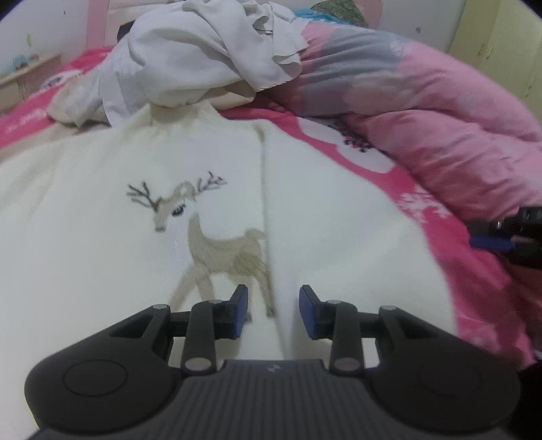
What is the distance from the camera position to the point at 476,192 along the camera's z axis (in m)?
0.259

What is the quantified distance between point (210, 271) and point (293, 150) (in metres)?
0.175

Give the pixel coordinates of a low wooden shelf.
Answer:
(24, 78)

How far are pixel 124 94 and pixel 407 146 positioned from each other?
434mm

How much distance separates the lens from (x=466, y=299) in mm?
219

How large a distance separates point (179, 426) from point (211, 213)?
0.663 feet

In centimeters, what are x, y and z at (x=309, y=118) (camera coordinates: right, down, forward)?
(6.9, -19.4, 42.3)

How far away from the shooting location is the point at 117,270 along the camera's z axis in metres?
0.178

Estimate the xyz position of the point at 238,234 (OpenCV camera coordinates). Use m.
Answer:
(-0.028, 0.007, 0.217)

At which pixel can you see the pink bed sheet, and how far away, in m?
[423,217], 0.301 m

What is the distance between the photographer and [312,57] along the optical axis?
0.350 meters

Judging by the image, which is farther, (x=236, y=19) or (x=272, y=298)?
(x=236, y=19)

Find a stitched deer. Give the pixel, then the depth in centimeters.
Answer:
(221, 255), 20.1 centimeters

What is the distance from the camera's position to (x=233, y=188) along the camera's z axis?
254 mm

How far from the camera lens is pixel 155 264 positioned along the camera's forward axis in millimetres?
187

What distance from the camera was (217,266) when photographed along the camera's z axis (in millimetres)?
194

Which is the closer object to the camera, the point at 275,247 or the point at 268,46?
the point at 275,247

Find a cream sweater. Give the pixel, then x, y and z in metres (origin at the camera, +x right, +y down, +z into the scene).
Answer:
(102, 210), at (-0.171, -0.016, 0.215)

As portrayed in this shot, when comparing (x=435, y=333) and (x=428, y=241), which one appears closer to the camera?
(x=435, y=333)

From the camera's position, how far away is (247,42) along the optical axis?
0.329 meters

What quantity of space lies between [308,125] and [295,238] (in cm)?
26.3

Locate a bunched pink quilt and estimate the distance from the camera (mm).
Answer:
(451,129), 280 mm
